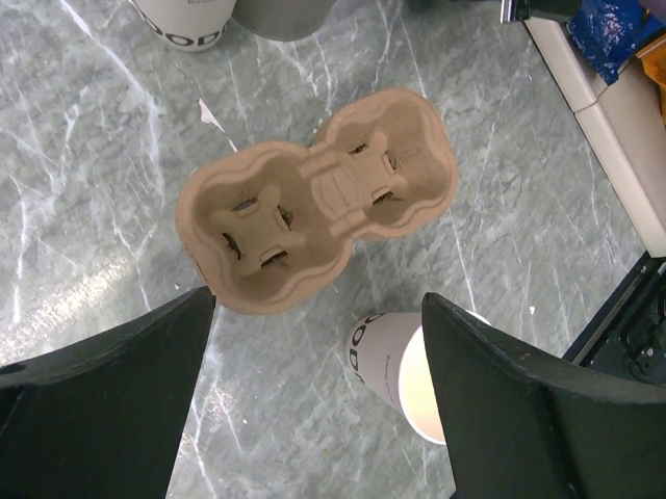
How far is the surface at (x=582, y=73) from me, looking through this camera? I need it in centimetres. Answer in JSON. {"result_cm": 46.1}
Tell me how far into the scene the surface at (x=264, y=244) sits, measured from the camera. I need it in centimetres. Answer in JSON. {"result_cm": 30.6}
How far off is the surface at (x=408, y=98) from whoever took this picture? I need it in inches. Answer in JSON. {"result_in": 12.3}
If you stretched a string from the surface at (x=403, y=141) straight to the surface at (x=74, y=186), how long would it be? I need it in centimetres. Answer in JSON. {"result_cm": 25.2}
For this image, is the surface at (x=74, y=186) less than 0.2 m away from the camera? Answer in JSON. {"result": false}
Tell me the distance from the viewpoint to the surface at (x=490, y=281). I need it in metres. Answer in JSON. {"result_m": 0.428}
